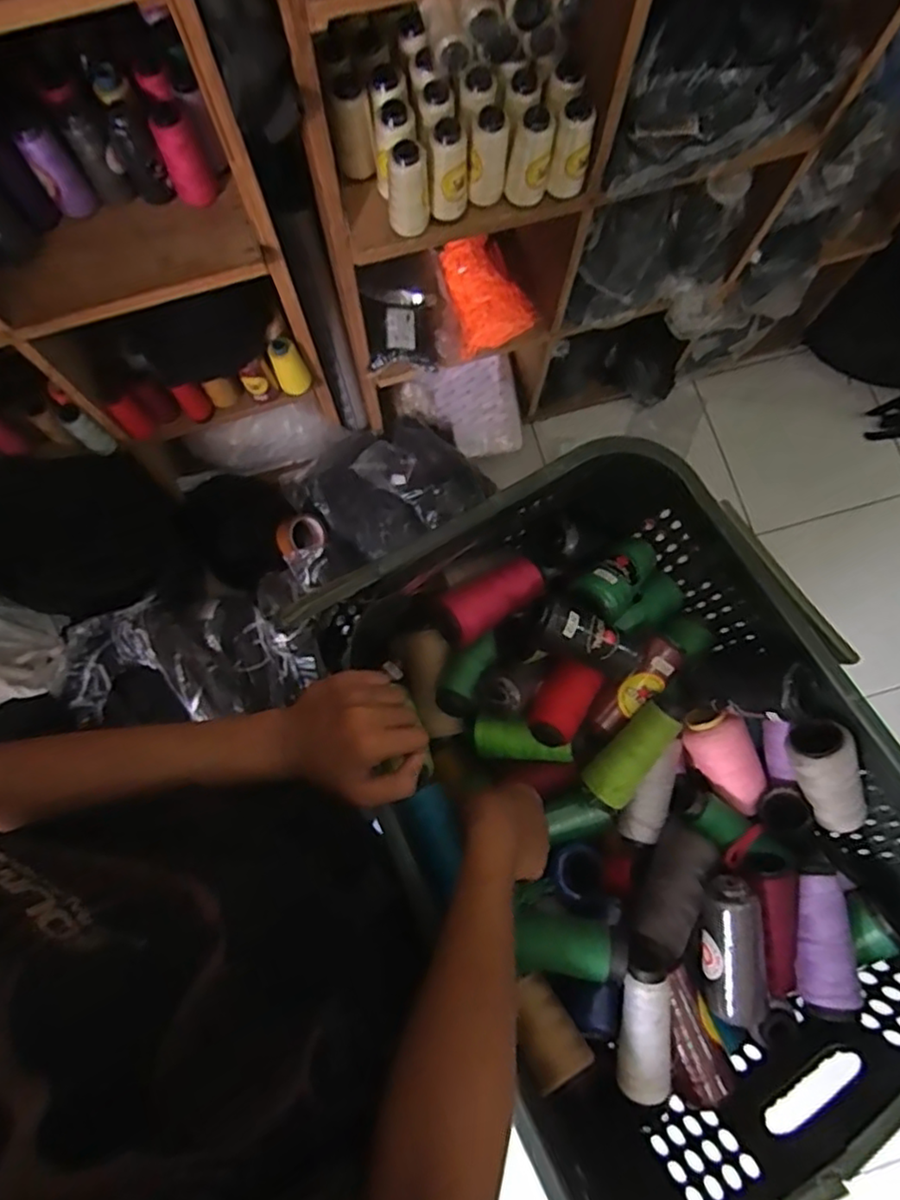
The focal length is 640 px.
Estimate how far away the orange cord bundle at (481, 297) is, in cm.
111.9
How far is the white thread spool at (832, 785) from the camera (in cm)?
56.8
